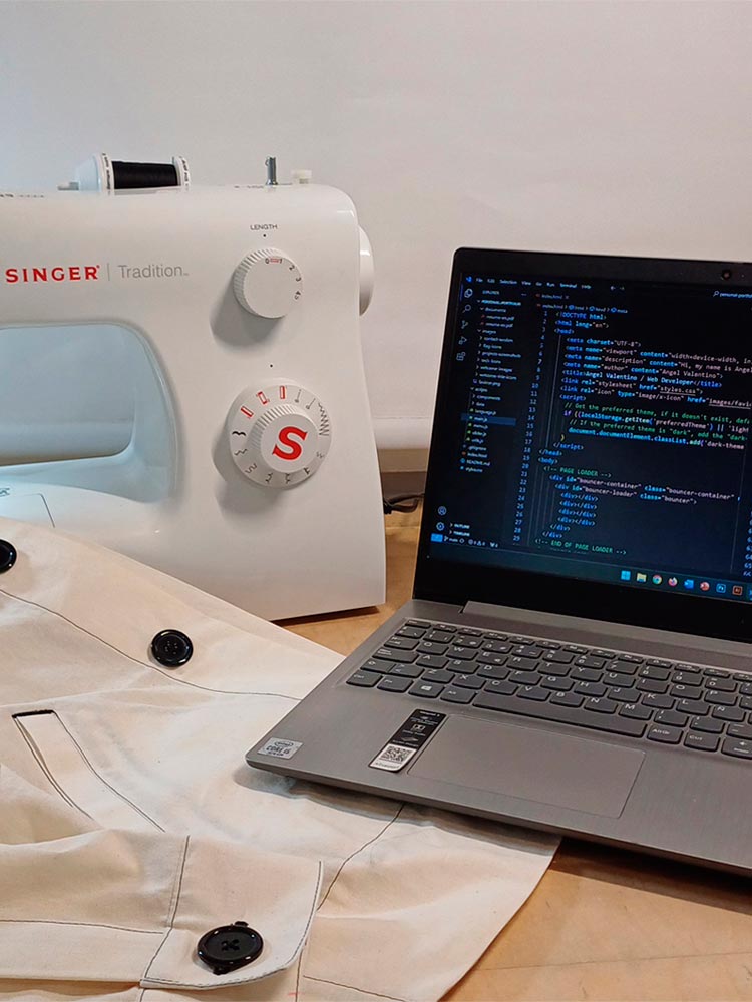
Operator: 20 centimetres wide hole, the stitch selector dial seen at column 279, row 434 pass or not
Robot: yep
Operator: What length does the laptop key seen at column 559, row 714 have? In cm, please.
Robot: around 8.9 centimetres
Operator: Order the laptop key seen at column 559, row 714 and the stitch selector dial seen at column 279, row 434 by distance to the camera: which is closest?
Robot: the laptop key
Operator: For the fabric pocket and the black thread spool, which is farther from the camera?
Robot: the black thread spool
